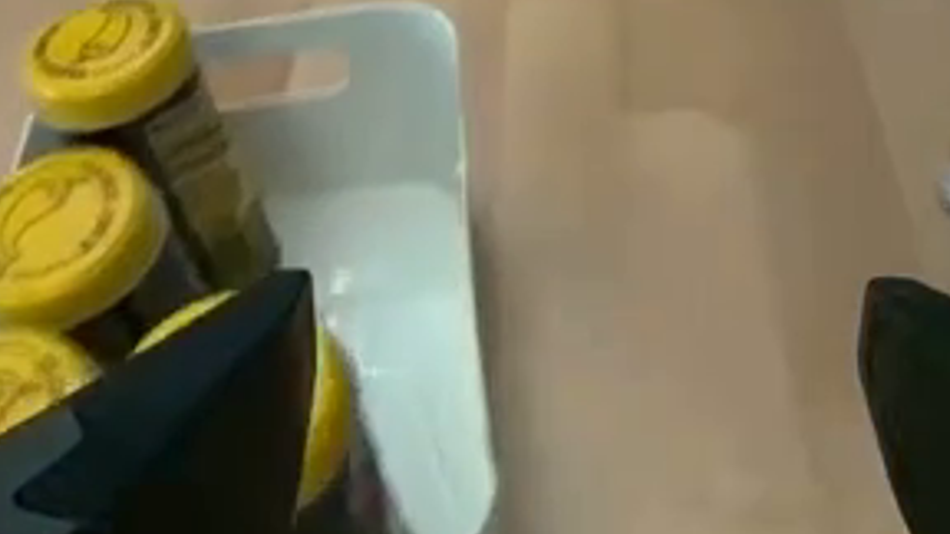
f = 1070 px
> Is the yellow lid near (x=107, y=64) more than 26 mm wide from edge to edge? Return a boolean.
true
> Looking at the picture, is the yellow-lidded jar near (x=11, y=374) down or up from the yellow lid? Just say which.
down
